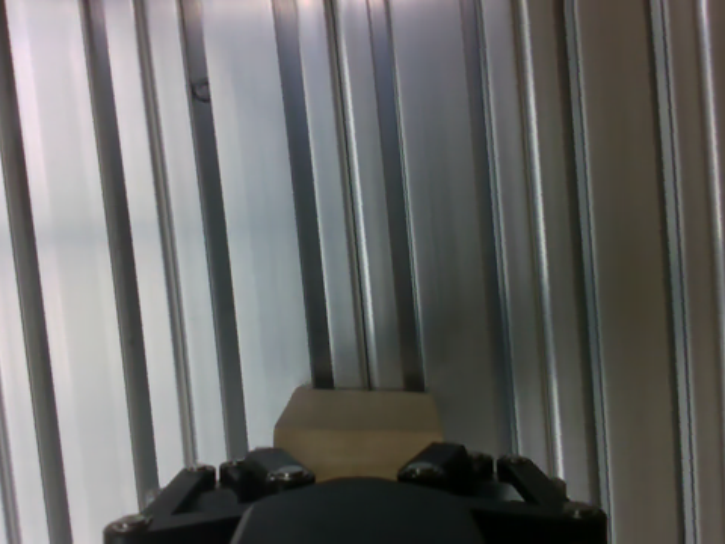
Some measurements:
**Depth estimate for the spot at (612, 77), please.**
294 millimetres.

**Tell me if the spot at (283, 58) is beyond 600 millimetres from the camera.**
No.

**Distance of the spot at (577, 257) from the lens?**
300 millimetres.

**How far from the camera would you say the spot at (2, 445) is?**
296 millimetres.

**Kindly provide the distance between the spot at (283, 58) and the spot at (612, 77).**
142 millimetres.

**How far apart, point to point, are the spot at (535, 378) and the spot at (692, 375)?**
71 millimetres.

